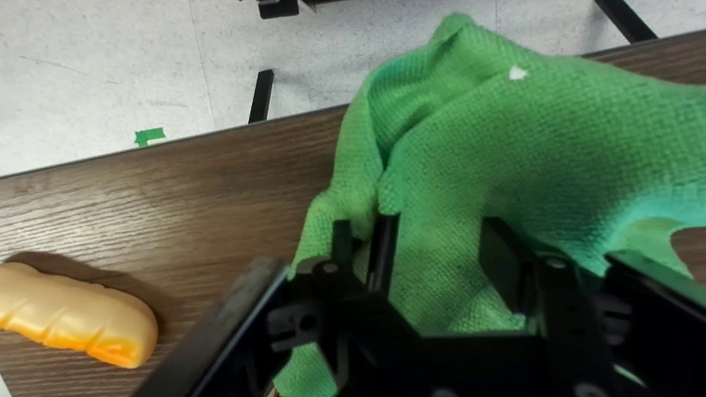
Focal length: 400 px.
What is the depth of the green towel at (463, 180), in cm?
14.4
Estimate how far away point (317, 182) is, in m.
0.19
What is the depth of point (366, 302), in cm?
9.3
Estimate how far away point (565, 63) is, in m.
0.14
